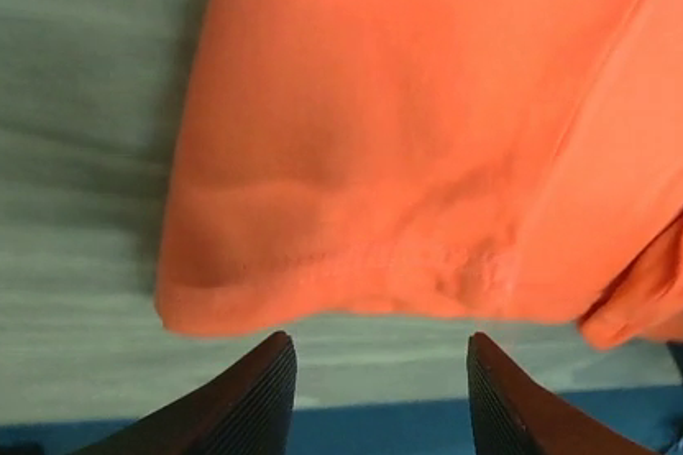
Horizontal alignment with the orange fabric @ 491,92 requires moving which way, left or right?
Going by the photo, right.
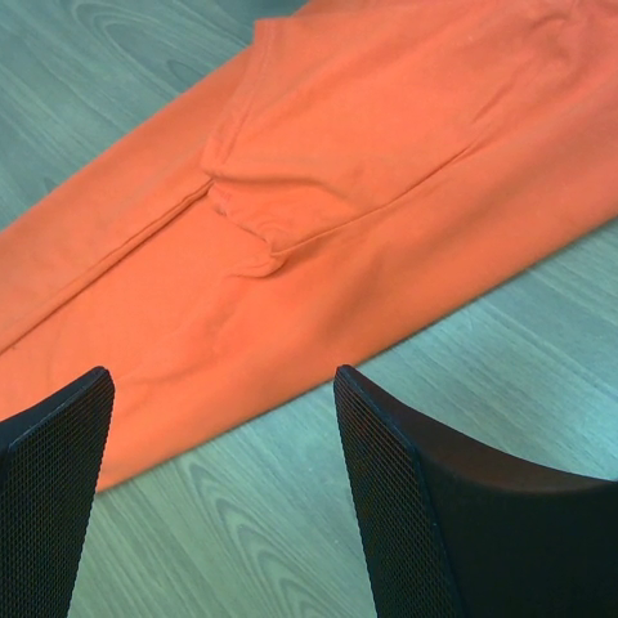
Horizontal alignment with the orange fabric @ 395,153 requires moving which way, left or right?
Going by the photo, right.
